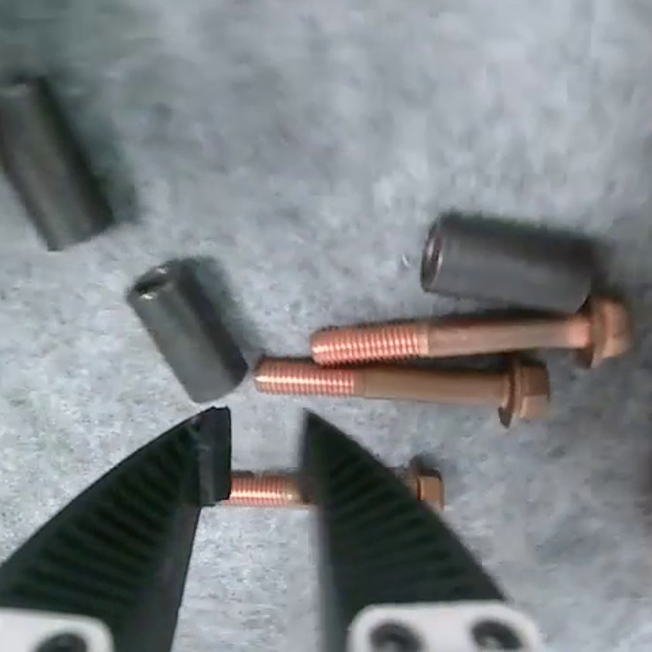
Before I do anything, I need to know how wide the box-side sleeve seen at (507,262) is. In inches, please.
Approximately 0.7 inches.
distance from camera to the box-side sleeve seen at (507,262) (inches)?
Approximately 5.3 inches.
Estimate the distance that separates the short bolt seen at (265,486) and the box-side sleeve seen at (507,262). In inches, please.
Approximately 3.9 inches.
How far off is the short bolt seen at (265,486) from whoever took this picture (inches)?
Approximately 7.4 inches.
